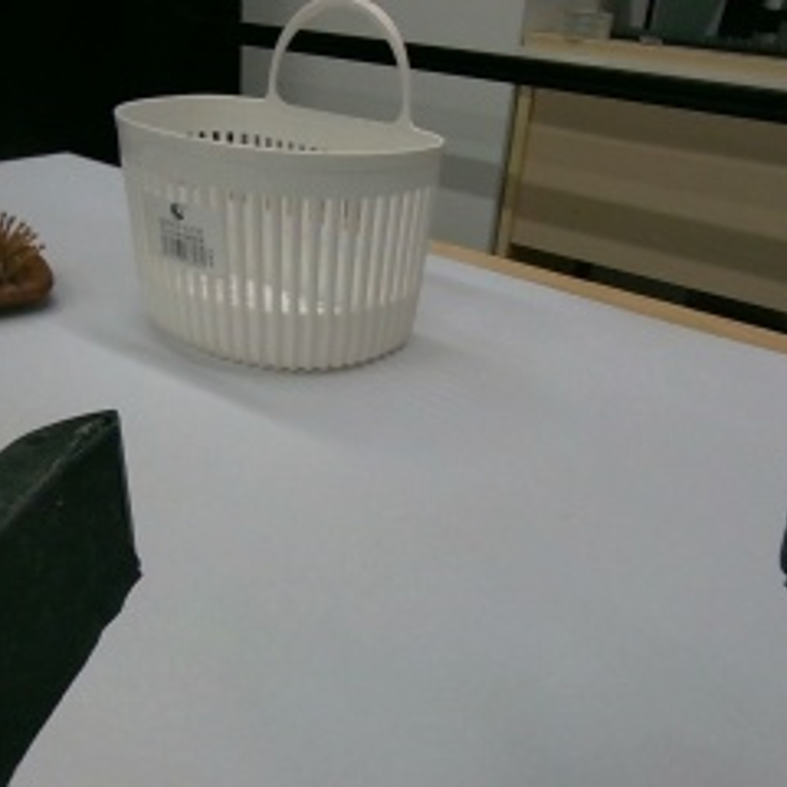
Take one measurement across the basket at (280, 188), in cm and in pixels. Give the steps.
True size ≈ 13.9 cm
Opposite edges: (132, 212), (437, 168)
Size in pixels = √((437 − 132)² + (212 − 168)²) = 308 px
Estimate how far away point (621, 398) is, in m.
0.338
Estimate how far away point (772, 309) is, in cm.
136.3
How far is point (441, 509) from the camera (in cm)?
25.2
